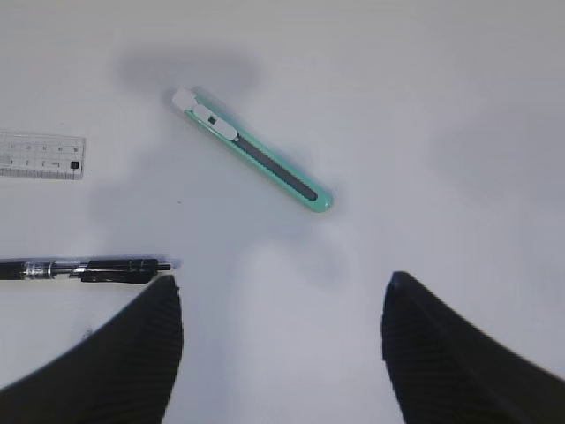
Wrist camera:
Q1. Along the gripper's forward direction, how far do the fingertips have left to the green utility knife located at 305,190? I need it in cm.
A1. 16.6 centimeters

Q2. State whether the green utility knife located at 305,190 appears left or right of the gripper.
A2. right

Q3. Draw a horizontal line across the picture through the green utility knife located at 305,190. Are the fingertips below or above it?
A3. below

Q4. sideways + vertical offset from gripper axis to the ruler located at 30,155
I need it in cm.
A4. left 16.7 centimeters; down 2.5 centimeters

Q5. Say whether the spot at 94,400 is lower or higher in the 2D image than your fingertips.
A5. lower

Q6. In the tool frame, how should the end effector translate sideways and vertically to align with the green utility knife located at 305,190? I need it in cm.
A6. right 2.0 centimeters; down 4.4 centimeters

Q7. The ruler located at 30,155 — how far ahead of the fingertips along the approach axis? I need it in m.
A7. 0.188 meters

